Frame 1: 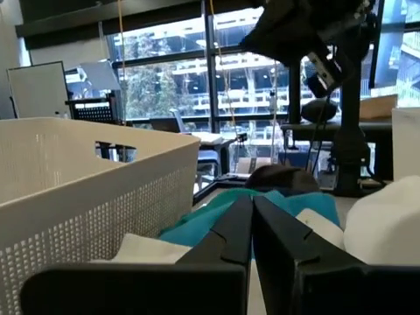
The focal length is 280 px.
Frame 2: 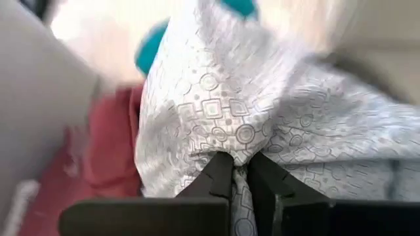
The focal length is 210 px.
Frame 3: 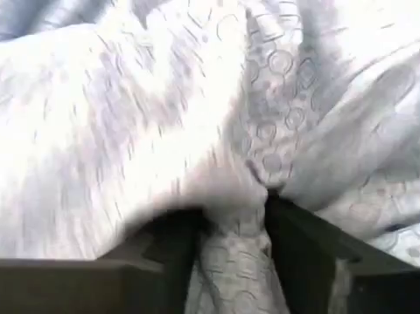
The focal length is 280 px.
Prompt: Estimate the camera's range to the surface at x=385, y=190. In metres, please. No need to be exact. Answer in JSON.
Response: {"result_m": 0.1}

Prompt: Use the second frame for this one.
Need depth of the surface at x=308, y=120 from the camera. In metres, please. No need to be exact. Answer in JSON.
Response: {"result_m": 0.1}

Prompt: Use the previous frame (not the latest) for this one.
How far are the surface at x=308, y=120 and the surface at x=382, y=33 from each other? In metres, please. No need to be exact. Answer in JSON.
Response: {"result_m": 0.2}

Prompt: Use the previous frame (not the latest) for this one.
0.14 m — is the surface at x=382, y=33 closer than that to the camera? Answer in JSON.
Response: {"result": false}

